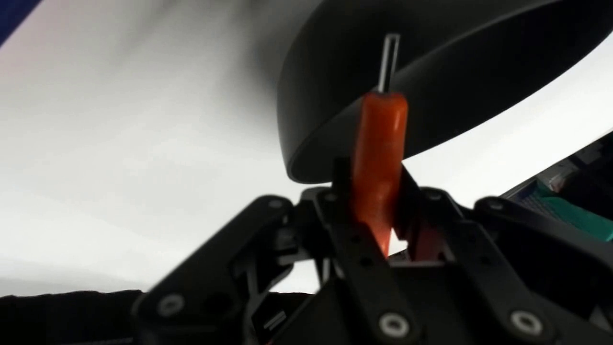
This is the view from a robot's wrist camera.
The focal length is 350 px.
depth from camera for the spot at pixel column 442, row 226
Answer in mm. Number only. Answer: 103
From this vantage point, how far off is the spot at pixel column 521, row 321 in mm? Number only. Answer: 69
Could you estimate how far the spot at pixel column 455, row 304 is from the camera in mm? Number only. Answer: 81
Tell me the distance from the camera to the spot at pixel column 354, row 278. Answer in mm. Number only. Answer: 79
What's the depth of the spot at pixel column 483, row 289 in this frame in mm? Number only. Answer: 75
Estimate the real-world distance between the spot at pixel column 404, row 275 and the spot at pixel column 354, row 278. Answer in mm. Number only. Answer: 11
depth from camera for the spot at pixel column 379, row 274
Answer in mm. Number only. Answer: 80
